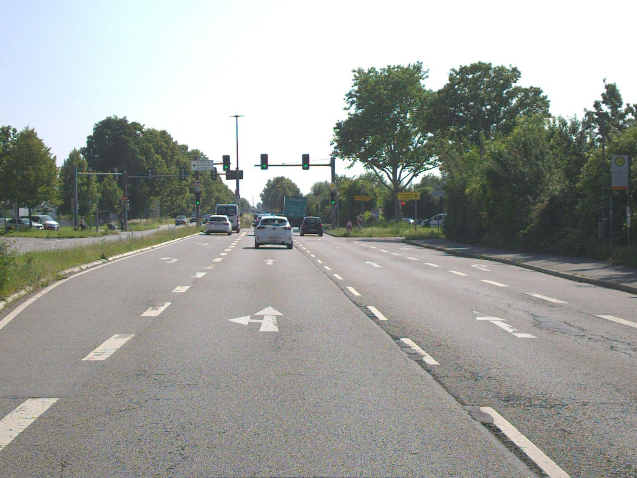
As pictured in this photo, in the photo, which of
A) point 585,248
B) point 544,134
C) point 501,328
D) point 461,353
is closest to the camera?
point 461,353

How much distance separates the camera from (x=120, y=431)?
998 centimetres

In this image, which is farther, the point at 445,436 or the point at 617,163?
the point at 617,163

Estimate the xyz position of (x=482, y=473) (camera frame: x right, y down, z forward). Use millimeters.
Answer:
(1013, 1443, 8472)

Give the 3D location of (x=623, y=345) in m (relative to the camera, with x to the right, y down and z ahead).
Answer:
(3.82, 1.32, 17.15)

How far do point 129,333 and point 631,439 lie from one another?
350 inches

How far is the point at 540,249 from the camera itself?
50021mm

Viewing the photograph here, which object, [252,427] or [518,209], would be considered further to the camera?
[518,209]

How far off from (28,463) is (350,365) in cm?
581

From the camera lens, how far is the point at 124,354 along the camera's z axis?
49.2 feet

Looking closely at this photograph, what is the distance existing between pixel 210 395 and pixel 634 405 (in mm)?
3637

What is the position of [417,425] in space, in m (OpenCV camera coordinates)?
(0.74, 1.38, 10.24)

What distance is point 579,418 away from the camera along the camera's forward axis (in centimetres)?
1083

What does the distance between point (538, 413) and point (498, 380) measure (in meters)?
2.15

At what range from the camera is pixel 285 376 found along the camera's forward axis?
13.2 metres

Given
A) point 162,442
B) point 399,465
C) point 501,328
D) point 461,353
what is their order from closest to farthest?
point 399,465, point 162,442, point 461,353, point 501,328

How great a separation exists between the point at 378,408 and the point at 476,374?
2617 mm

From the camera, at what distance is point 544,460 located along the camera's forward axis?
886cm

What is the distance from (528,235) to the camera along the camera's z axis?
57.4 meters

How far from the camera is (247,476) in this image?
830cm

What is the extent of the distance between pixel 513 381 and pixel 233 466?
5.14 metres

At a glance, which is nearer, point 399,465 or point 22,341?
point 399,465

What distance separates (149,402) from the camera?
451 inches
